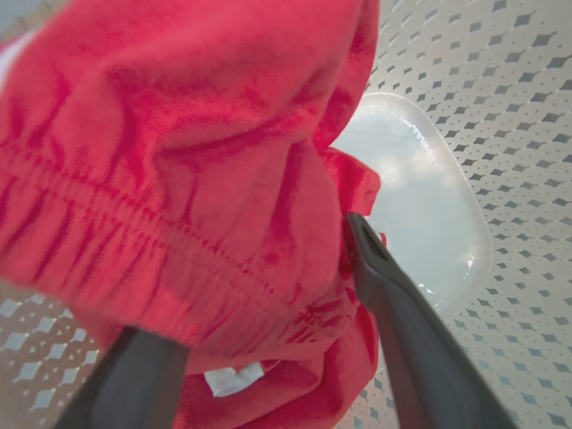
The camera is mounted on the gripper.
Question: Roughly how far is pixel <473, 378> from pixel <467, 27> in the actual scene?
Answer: 6.1 in

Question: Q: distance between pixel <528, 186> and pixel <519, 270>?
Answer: 2.5 in

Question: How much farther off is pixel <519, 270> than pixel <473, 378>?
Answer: 6.0 in

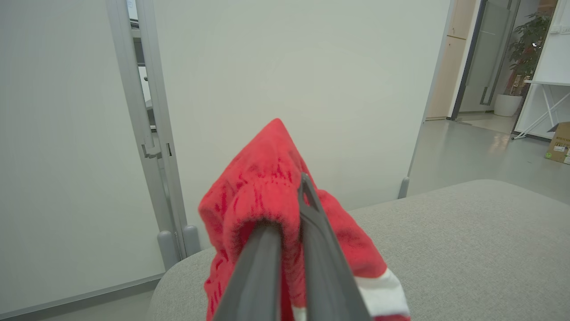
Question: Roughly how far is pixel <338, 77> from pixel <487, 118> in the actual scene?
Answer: 175.0 in

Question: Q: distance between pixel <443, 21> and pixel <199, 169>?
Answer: 40.1 in

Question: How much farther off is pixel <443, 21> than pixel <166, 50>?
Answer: 11.9 in

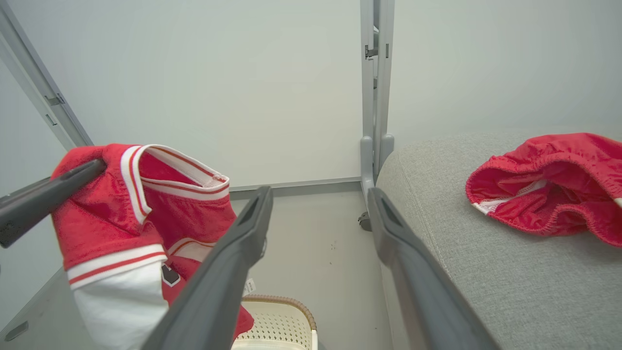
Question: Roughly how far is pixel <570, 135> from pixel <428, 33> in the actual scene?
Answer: 18.9 in

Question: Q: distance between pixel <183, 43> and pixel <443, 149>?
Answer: 27.7 in

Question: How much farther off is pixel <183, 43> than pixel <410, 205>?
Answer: 10.7 in

